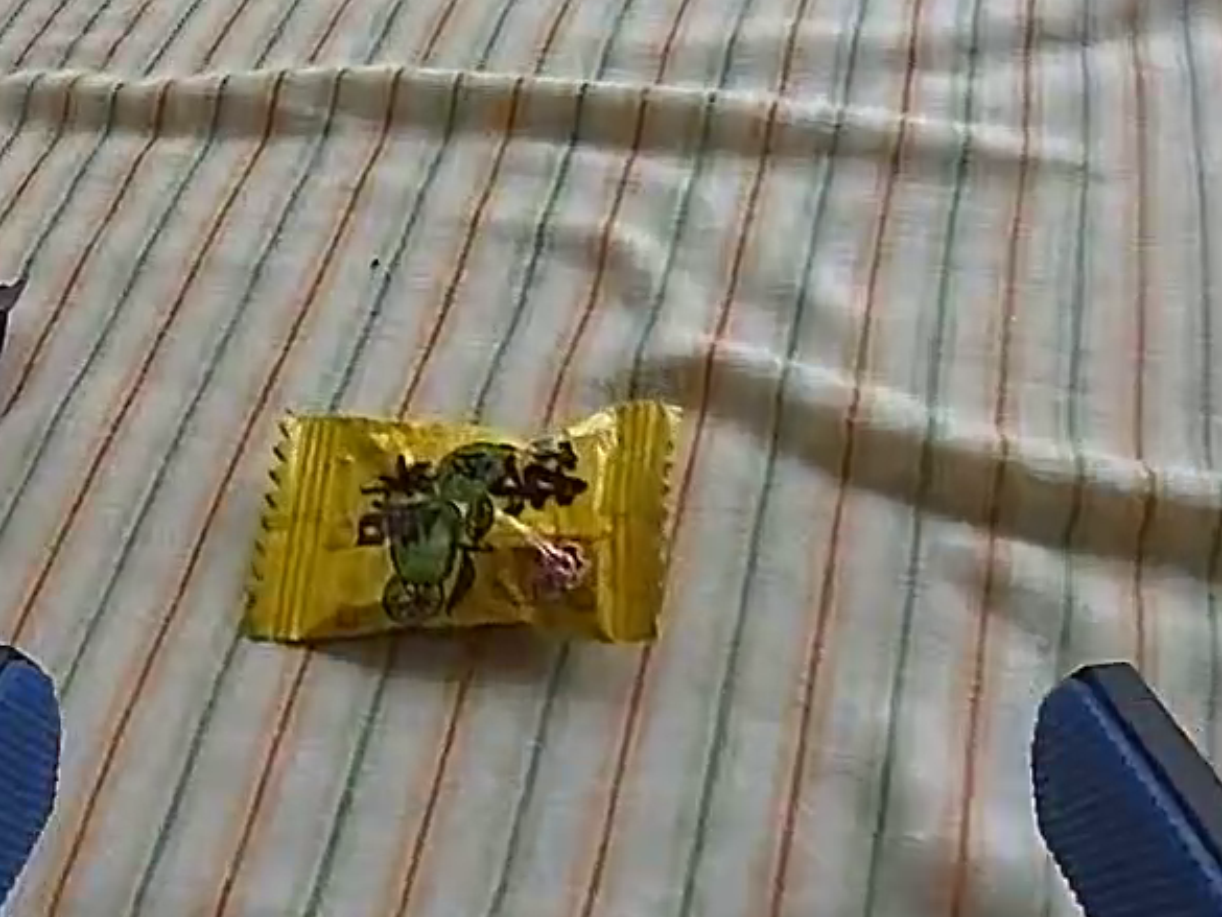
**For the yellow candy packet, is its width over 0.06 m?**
no

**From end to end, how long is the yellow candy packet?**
Looks like 0.047 m.

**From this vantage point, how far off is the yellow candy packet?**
Looks like 0.142 m.

